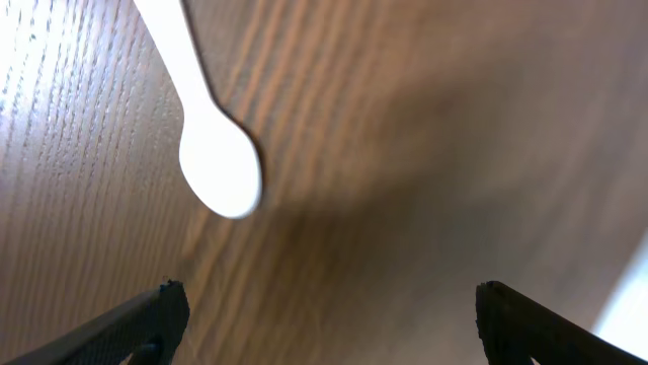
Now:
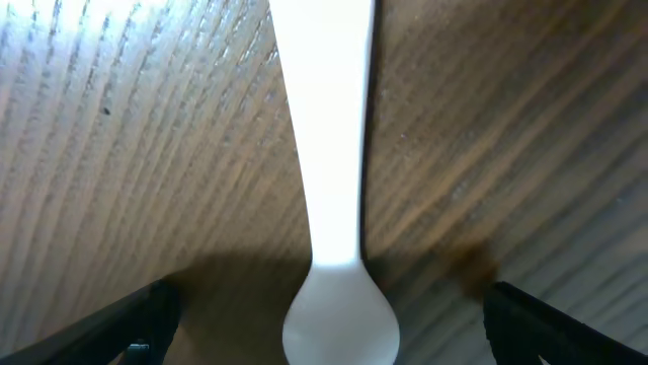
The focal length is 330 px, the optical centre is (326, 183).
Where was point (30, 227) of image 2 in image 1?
out of view
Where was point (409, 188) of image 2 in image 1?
[229, 53]
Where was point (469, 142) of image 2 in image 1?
[250, 18]
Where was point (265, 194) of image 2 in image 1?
[146, 73]
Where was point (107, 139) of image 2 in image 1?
[36, 54]
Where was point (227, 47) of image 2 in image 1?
out of view
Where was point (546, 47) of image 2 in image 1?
out of view
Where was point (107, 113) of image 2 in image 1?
[33, 37]
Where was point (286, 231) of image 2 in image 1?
[166, 98]
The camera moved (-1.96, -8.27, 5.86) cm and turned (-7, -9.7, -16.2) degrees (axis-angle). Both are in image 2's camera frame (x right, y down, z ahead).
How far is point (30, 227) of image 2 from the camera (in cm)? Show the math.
Match in image 1: out of view, so can't triangulate
Depth ≈ 8.8 cm
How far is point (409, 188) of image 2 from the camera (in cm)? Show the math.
Match in image 1: (229, 53)
Lens distortion: small
Corrected for the turn = (229, 53) rotated by (7, 9.7, 16.2) degrees = (329, -7)
Shift in y = -7 − 188 = -195 px
Pixels from centre = -7 − 183 = -190 px
Depth = (focal length × move down − pixels from centre × move ahead) / shift = (330 × (-8.27) − (-190) × 5.86) / (-195) = (-2729.1 − (-1113.4)) / (-195) = -1615.7 / (-195) = 8.3 cm
